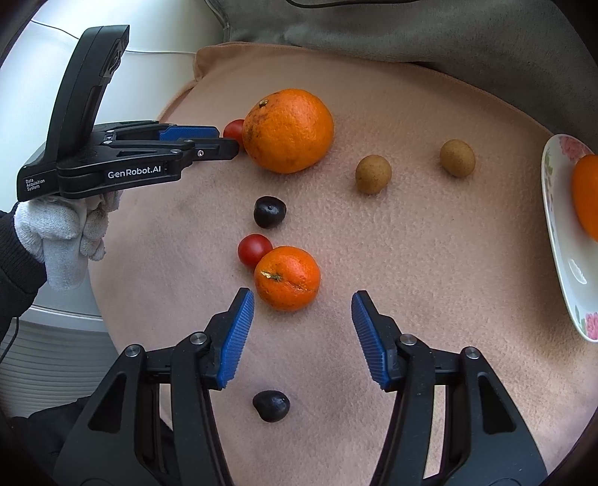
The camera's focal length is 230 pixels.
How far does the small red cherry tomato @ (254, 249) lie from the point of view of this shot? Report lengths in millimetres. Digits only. 152
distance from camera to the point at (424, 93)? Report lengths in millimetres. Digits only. 161
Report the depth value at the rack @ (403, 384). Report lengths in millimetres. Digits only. not found
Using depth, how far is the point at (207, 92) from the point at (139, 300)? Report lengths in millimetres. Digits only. 290
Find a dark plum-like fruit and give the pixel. (269, 211)
